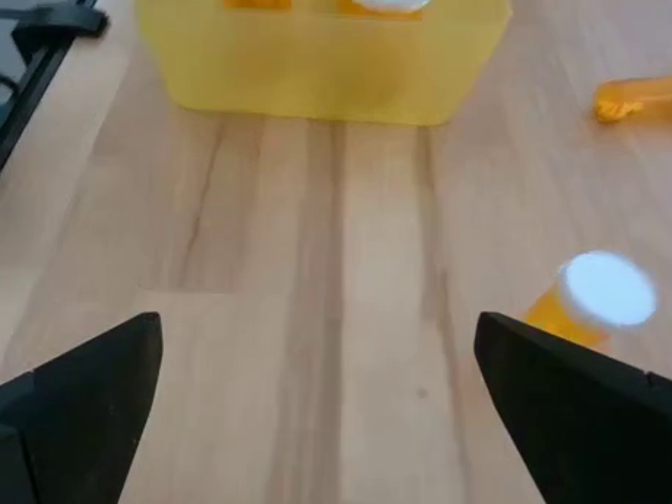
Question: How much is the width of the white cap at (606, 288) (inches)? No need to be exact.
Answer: The white cap at (606, 288): about 1 in.

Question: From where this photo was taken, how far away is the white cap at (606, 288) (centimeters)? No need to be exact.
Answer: Approximately 15 cm.

